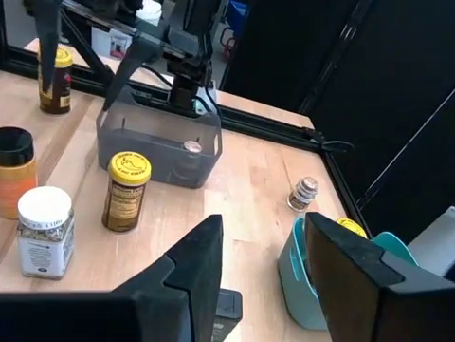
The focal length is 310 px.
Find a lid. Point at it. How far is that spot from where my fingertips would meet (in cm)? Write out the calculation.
Where the fingertips would meet: at (259, 225), depth ≈ 10.9 cm
Lid: at (130, 164), depth ≈ 36.5 cm
Forward = object depth - fingertip depth = 36.5 - 10.9 = 25.6 cm
Right of the fingertips ≈ -12.9 cm
Down from the fingertips ≈ -2.8 cm
Distance = √(forward² + right² + down²) = √(25.6² + (-12.9)² + (-2.8)²) = 28.8 cm
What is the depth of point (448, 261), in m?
2.101
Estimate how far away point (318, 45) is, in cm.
128.5
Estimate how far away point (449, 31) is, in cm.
117.0
